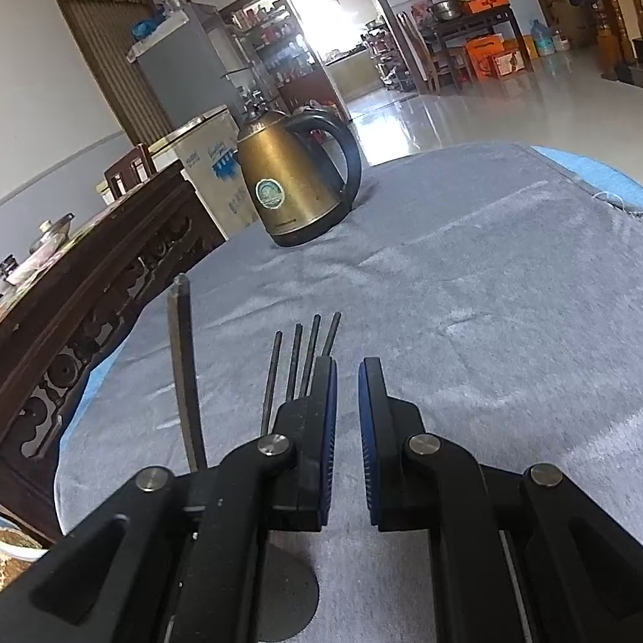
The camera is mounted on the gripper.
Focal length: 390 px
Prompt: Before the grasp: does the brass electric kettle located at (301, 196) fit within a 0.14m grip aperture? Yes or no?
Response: no

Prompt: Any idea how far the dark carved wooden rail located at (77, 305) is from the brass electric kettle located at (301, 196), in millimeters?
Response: 462mm

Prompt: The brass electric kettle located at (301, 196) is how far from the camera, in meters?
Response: 0.61m

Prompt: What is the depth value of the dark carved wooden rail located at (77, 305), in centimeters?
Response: 61cm

